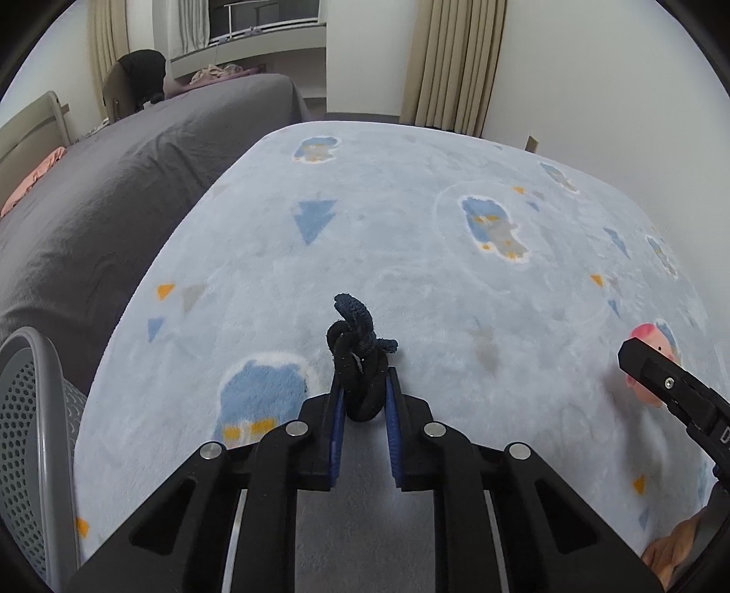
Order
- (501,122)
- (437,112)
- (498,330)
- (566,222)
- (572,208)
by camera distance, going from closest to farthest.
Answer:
1. (498,330)
2. (566,222)
3. (572,208)
4. (501,122)
5. (437,112)

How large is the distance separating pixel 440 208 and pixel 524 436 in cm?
18.2

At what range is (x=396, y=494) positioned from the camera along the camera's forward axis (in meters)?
0.10

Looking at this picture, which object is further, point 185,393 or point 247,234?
point 247,234

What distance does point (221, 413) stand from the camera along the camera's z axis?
11.4 cm

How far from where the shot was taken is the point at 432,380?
5.18 inches

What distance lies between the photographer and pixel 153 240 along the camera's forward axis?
400 millimetres

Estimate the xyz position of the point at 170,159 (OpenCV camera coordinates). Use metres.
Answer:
(-0.386, -0.288, 0.397)

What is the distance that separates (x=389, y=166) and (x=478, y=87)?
163.2 centimetres

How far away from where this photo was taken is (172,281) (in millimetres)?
161

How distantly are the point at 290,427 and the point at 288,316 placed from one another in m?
0.08

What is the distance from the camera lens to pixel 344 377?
106mm

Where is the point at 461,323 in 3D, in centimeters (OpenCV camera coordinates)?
(5.4, 1.0, 15.2)

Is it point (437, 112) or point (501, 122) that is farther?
point (437, 112)

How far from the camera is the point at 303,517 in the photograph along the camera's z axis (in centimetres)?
9.0

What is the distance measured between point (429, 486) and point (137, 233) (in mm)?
540

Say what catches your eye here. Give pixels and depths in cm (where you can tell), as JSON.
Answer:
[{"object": "pale blue patterned blanket", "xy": [411, 256], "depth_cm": 18.3}, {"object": "dark grey bedcover", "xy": [114, 183]}, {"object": "grey perforated basket", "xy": [28, 434]}, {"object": "pig", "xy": [650, 335]}]

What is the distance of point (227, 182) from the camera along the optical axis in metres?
0.24
